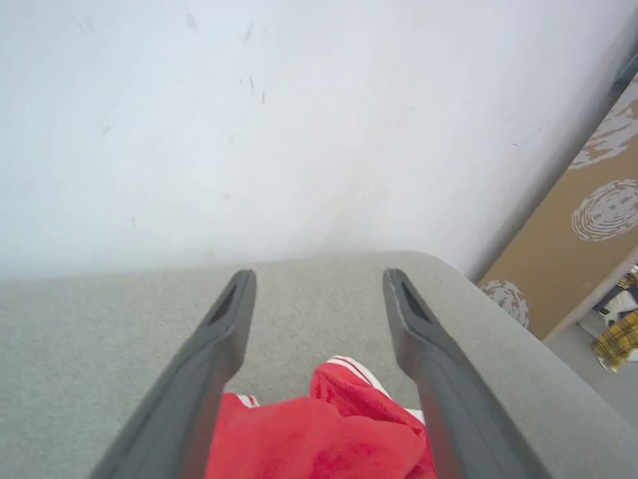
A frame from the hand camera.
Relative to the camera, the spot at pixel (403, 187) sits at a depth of 63.9 centimeters.
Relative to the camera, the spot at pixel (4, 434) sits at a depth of 21.9 centimeters.
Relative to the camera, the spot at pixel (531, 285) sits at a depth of 97.1 centimeters.
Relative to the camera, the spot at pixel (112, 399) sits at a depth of 26.1 centimeters.
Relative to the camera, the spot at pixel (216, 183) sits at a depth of 47.8 centimeters.
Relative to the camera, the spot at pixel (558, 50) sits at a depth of 59.3 centimeters.
